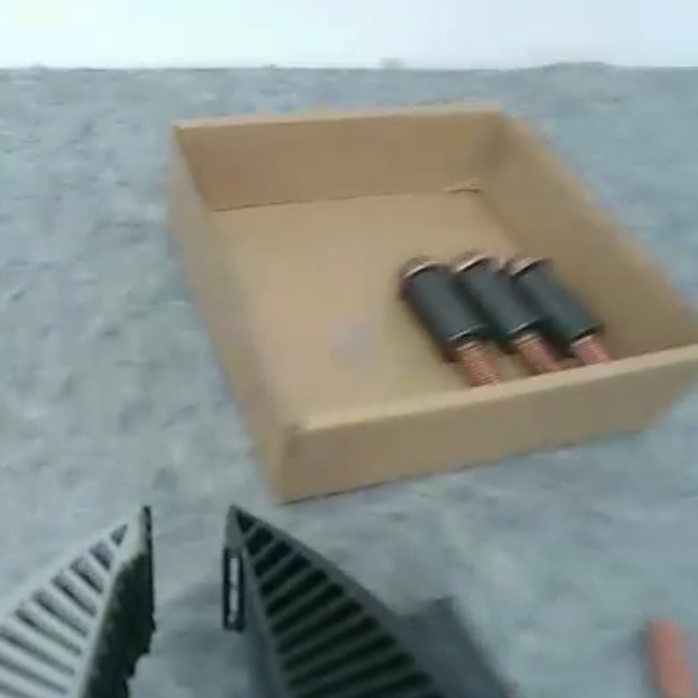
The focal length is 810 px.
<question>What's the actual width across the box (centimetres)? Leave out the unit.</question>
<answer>14.0</answer>
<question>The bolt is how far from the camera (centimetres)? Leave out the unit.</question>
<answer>19.7</answer>
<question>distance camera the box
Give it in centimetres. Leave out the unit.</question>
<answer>27.2</answer>
